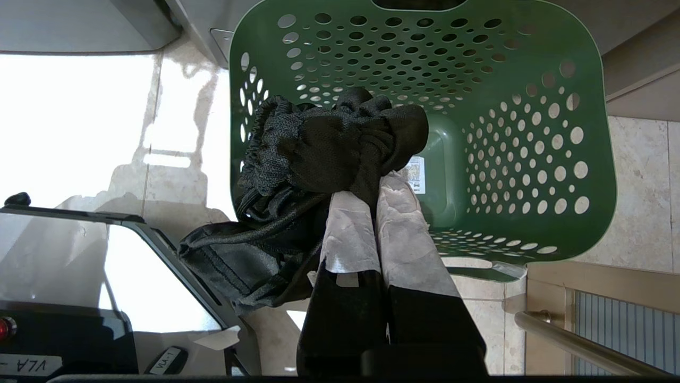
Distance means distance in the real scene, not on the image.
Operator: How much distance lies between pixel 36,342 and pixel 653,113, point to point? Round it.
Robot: around 1.04 metres
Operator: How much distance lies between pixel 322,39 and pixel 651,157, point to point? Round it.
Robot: around 0.75 metres
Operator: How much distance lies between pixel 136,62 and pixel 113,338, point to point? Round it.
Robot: around 0.50 metres
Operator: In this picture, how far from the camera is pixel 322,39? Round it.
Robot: around 0.41 metres
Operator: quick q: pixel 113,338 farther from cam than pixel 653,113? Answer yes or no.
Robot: no
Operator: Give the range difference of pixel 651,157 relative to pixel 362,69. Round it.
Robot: around 0.23 metres
